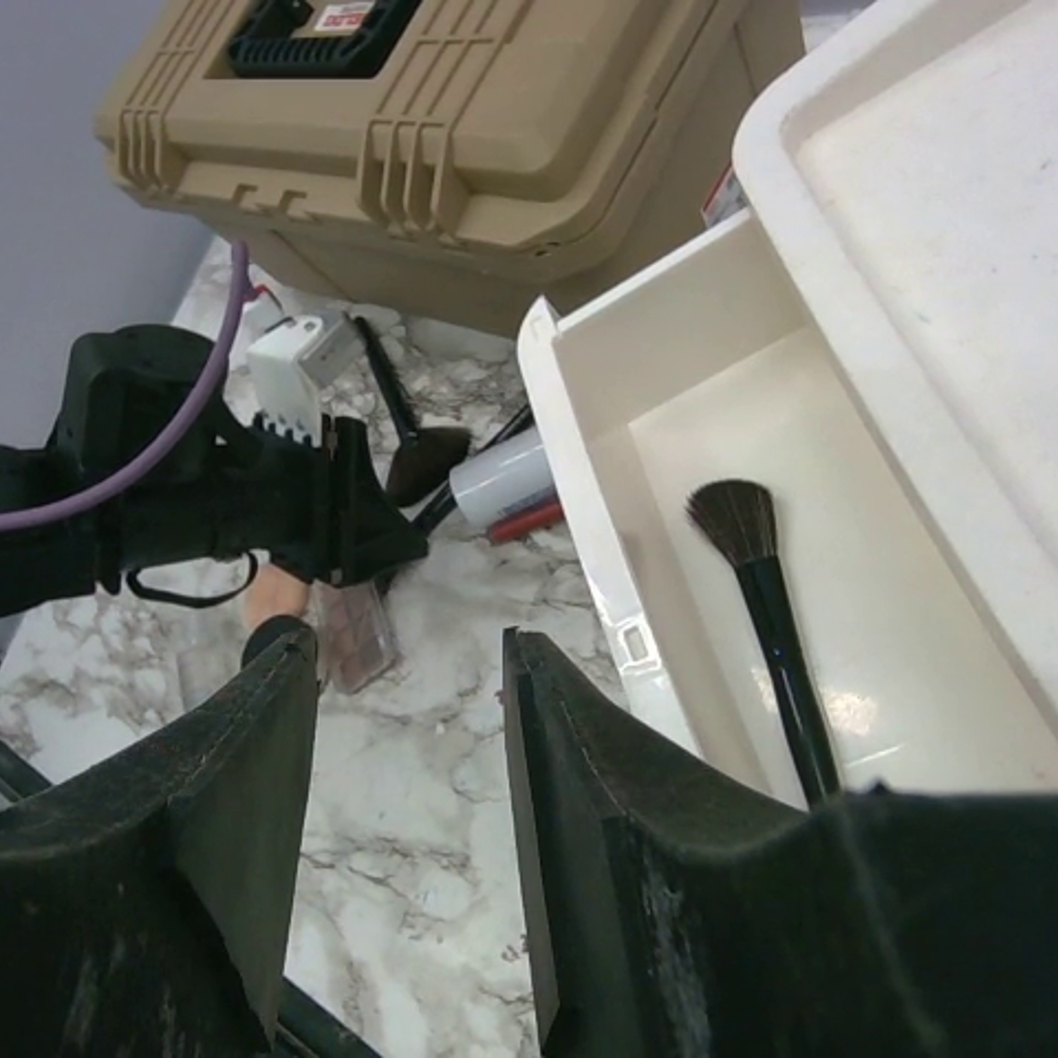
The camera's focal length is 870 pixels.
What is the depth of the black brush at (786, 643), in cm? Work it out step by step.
Physical span ≈ 9.8 cm
Opposite edges: (720, 481), (834, 758)
Apparent span = √((834 - 720)² + (758 - 481)²) = 300 px
Depth = focal length · physical span / apparent span = 870 · 9.8 / 300 = 28.4 cm
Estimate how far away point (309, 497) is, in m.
0.49
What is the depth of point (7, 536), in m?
0.40
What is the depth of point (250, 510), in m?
0.47
